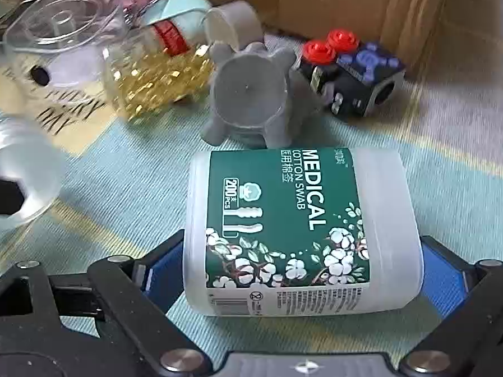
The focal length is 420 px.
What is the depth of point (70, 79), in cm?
21.5
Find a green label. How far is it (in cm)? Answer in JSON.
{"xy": [285, 222], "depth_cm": 12.8}
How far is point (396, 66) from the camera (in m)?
0.238
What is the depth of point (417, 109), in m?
0.257
